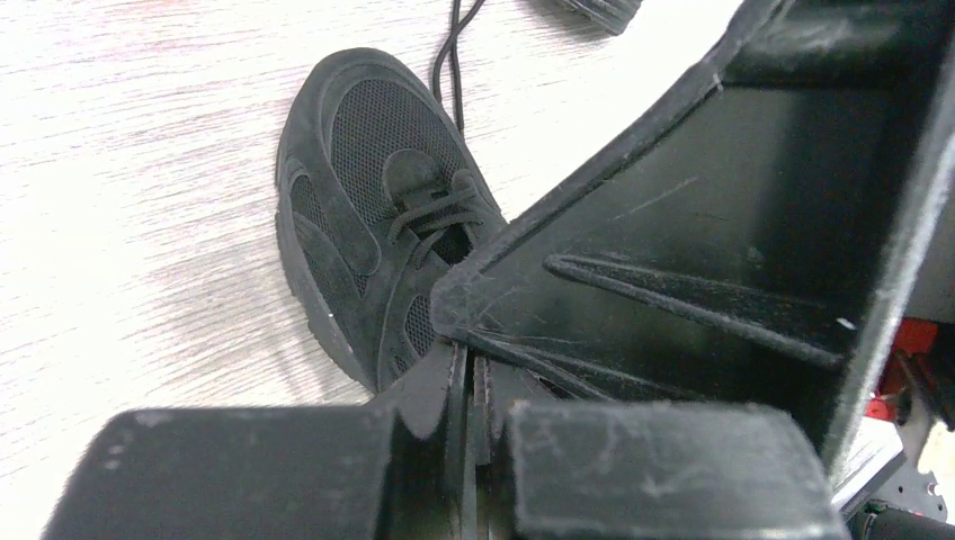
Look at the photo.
> Is the shoe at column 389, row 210 to the right or left of the gripper in the image?
left
> To bring the tongue into line with the stationary gripper, toward which side of the picture should it be moved?
right
